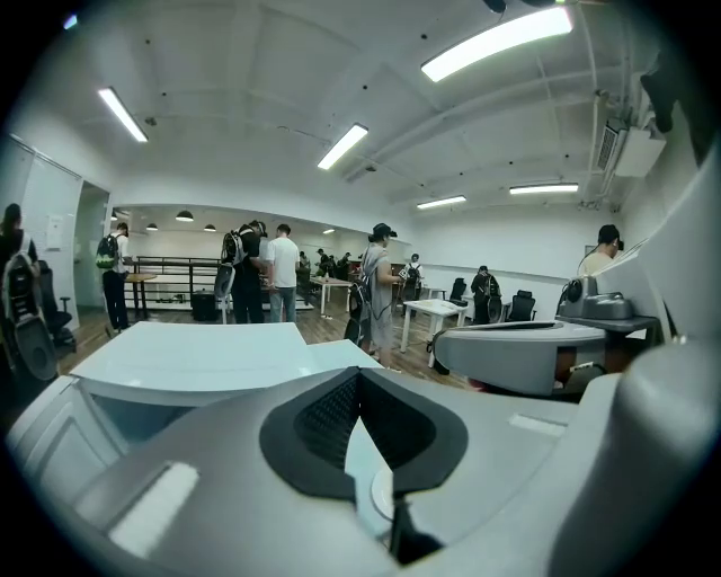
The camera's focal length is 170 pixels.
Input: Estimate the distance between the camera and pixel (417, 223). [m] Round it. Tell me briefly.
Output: Pixel (417, 223) lies at roughly 5.7 m from the camera.
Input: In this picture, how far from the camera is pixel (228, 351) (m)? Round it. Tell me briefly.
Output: By my estimate, pixel (228, 351) is 0.3 m from the camera.
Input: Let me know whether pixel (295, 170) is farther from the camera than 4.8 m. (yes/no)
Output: no
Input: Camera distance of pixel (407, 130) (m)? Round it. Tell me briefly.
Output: Along the camera's viewing axis, pixel (407, 130) is 2.2 m out.
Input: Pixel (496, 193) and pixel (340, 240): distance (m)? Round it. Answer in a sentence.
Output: Measured point to point, pixel (496, 193) and pixel (340, 240) are 4.8 m apart.
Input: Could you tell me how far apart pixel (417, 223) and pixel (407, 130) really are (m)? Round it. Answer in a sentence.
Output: Measured in 3D, the distance from pixel (417, 223) to pixel (407, 130) is 3.8 m.
